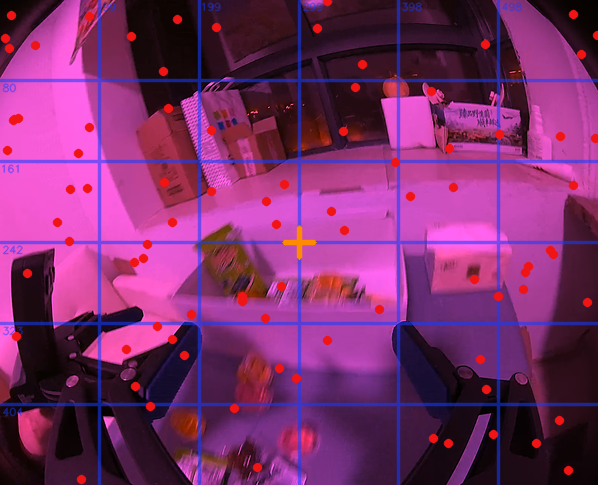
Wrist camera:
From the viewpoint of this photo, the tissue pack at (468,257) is 258 millimetres away.
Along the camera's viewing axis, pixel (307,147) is 971 millimetres out.
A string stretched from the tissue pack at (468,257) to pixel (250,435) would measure 360 millimetres.
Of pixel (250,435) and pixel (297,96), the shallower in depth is pixel (250,435).
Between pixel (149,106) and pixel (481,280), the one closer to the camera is pixel (481,280).
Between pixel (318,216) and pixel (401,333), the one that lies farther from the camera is pixel (318,216).
